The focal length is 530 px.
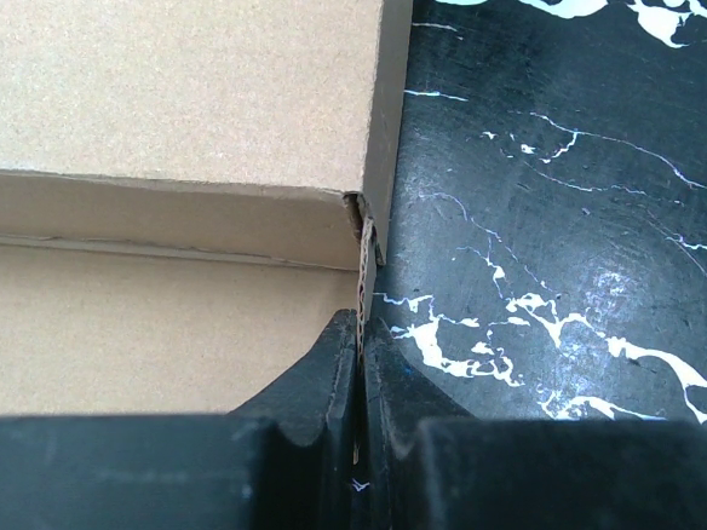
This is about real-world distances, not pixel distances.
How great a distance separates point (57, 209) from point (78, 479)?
0.141m

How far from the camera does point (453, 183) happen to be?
0.174 meters

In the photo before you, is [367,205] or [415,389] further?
[367,205]

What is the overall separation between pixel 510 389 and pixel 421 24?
13.3cm

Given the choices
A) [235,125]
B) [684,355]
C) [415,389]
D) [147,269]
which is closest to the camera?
[415,389]

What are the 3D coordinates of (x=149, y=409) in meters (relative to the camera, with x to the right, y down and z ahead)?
(-0.065, 0.046, 0.168)

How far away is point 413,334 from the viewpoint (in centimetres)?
16.3

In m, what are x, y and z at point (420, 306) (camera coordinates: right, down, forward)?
(0.021, 0.013, 0.165)

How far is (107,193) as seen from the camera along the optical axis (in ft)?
0.432

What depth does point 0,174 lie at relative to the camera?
0.425ft

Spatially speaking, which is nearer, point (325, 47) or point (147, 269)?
point (325, 47)

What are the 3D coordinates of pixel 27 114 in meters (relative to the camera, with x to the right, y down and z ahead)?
(-0.081, -0.037, 0.130)

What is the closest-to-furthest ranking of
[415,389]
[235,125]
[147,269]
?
[415,389]
[235,125]
[147,269]

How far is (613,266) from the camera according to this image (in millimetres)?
160

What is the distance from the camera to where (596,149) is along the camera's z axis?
0.171 meters

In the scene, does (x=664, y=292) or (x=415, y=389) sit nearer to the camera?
(x=415, y=389)

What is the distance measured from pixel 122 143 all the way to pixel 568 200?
13.2 cm

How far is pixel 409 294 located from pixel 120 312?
0.318ft

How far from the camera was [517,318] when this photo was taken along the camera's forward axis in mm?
160

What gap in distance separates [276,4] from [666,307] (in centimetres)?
14.0

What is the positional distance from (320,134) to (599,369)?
107mm

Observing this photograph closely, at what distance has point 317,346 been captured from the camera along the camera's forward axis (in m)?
0.115

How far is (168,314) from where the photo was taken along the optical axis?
6.89 inches
